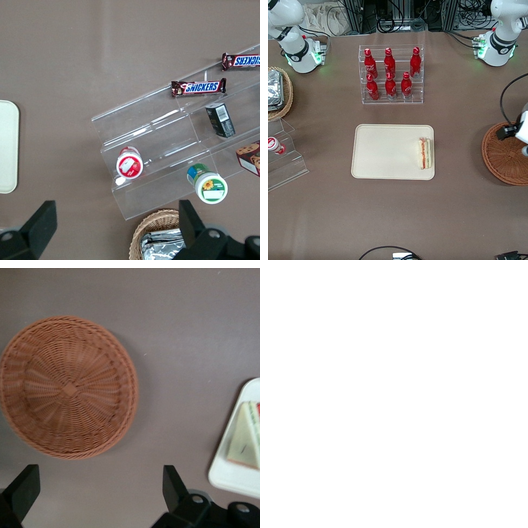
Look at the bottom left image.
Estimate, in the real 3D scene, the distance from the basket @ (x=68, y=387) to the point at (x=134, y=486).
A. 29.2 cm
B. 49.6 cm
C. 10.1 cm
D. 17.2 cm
A.

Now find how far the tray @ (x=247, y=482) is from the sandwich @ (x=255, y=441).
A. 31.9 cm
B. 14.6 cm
B.

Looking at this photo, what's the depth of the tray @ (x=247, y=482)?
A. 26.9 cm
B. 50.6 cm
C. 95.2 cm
B.

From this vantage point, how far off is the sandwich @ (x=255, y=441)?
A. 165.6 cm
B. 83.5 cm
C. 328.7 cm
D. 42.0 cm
D.

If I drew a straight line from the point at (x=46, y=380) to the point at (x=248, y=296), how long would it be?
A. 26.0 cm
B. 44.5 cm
B.

